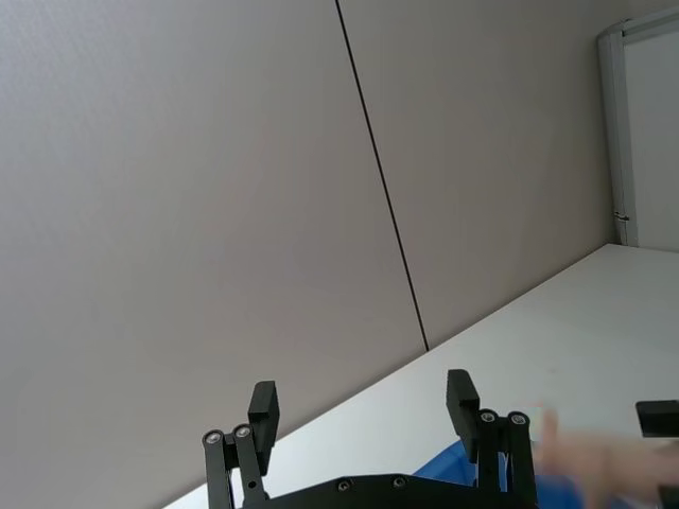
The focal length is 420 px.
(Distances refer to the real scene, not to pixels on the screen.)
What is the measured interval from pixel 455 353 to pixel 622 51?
1.649 ft

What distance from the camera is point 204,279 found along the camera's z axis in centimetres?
44.5

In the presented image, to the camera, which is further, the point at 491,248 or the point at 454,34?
the point at 491,248

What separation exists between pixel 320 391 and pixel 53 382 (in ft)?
0.945

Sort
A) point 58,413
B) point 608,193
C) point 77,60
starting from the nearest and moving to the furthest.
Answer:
point 77,60 < point 58,413 < point 608,193

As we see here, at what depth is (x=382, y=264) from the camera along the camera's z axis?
54.4 centimetres

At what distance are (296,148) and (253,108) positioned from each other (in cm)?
6.3

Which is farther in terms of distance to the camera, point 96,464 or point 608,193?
point 608,193

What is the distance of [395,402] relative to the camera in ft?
1.681

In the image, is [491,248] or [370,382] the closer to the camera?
[370,382]

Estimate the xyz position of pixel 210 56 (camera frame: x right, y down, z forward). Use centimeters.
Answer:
(-13.2, -19.3, 41.8)

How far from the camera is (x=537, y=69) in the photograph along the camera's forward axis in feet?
1.983

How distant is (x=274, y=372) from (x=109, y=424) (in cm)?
17.6

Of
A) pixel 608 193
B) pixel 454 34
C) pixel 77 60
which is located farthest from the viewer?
pixel 608 193

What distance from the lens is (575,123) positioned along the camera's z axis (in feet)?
2.153

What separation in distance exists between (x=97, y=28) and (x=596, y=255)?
2.510 feet

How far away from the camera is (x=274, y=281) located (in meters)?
0.481

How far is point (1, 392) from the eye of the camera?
37.3 cm

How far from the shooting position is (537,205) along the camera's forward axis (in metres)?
0.650

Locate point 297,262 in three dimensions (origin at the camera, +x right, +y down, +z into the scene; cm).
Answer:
(-5.1, 1.7, 49.1)

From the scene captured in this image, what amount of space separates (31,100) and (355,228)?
345 millimetres

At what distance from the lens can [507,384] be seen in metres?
0.487

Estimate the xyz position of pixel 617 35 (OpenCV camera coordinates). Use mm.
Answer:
(403, -310, 603)
